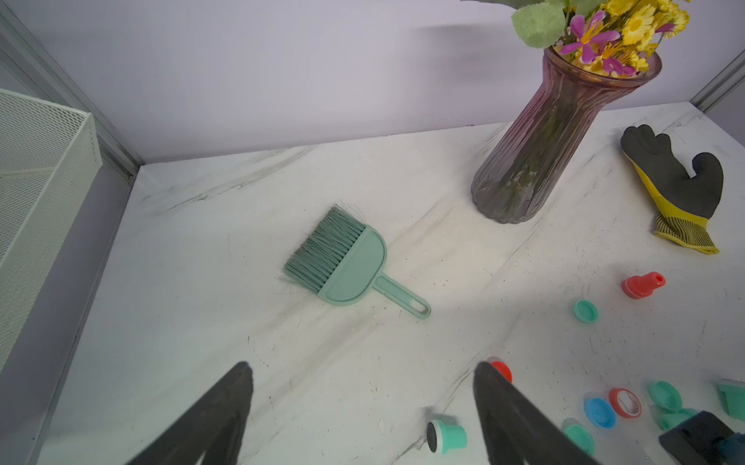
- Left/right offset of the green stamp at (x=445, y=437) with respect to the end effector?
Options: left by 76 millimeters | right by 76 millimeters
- right by 76 millimeters
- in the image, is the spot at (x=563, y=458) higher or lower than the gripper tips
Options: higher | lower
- lower
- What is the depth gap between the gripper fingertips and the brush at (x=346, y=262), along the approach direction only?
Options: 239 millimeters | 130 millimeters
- 239 millimeters
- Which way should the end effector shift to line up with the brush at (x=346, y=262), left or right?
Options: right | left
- left
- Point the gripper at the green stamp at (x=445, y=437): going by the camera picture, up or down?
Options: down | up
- down
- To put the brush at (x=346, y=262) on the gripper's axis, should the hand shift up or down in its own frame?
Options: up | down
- down
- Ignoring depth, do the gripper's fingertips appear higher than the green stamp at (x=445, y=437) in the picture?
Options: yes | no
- yes
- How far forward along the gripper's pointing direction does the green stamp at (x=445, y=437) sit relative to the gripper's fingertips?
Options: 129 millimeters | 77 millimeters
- 77 millimeters
